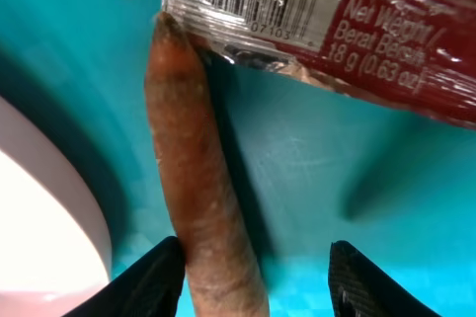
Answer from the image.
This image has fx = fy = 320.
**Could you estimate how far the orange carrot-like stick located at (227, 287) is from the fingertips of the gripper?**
roughly 1.2 cm

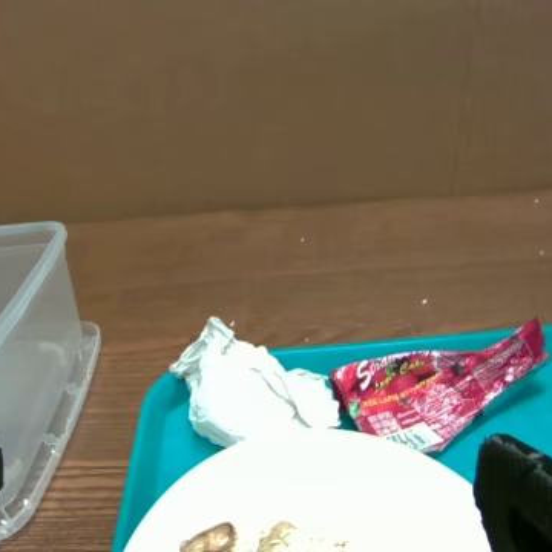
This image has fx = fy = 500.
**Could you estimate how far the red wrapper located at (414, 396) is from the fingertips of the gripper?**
roughly 23.6 cm

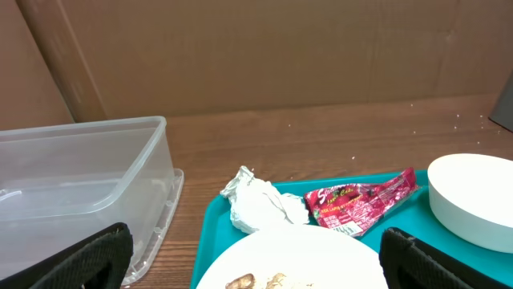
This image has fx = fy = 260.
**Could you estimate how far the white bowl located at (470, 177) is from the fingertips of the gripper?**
roughly 29.2 cm

